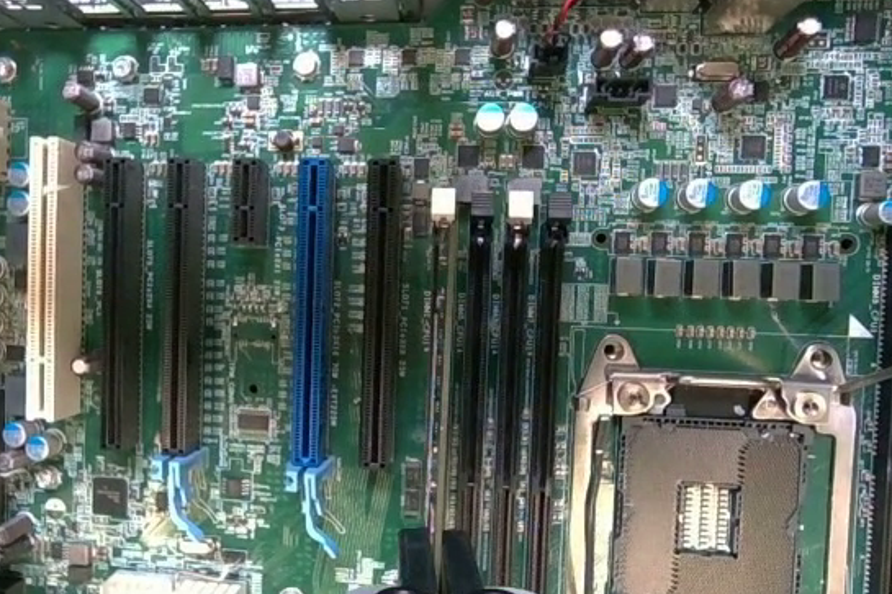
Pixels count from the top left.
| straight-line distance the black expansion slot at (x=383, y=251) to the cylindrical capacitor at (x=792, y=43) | 125 mm |
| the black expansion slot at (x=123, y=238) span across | 12 mm |
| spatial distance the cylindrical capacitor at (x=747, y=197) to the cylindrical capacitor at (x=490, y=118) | 73 mm |
